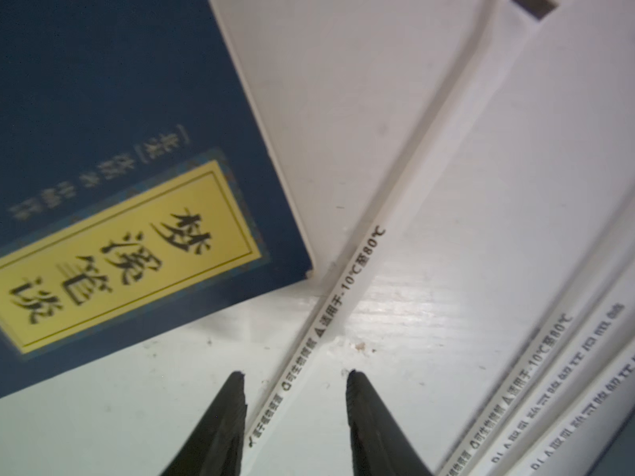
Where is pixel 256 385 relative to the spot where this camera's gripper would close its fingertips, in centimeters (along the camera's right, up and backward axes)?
(-2.2, -1.1, -2.1)

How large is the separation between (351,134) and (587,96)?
0.069m

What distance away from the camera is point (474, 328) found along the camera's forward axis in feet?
0.369

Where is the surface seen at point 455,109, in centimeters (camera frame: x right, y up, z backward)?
(4.0, 3.6, -8.1)

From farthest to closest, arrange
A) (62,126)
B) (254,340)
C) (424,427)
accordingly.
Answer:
(424,427)
(254,340)
(62,126)

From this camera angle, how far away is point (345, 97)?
7.7cm

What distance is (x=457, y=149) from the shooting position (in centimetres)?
8.5

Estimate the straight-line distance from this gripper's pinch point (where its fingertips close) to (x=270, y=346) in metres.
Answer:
0.021

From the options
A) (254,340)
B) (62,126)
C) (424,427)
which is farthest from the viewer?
(424,427)

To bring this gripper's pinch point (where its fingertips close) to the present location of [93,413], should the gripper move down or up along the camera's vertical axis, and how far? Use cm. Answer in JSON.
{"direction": "down", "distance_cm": 2.5}

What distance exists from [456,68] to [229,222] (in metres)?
0.077

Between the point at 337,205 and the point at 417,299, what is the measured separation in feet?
0.158

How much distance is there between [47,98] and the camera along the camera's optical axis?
0.210ft

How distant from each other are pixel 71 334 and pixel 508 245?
15.5 centimetres

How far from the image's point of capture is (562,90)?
0.081 m

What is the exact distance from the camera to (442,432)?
135mm

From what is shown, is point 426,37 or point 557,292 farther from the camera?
point 557,292

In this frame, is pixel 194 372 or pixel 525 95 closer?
pixel 525 95

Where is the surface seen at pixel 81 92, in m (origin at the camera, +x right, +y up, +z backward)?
(-0.060, 0.035, -0.064)

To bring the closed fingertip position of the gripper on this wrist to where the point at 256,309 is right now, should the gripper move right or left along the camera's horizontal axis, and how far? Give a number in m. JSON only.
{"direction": "left", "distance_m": 0.019}

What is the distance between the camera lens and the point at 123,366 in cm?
10.8

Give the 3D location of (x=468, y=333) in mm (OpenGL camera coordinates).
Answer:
(62, -37, -113)

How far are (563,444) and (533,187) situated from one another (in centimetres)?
13.7

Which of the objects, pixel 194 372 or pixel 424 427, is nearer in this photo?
pixel 194 372

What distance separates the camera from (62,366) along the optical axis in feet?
0.300

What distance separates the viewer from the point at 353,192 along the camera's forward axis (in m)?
0.088

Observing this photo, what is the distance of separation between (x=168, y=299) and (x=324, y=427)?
3.73 inches
